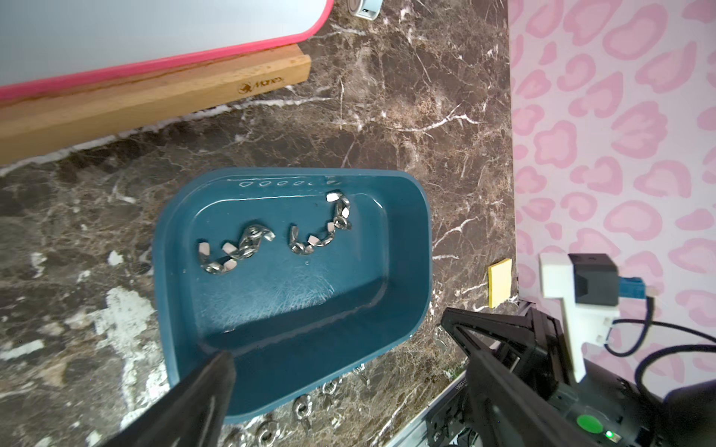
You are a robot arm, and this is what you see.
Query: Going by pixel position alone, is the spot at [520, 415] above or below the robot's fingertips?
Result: Below.
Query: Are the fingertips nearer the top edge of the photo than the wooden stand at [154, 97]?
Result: No.
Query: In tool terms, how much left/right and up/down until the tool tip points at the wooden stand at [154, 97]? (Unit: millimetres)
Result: 111 mm left; 83 mm up.
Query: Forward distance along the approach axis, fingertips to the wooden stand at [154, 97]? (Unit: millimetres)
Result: About 95 mm.
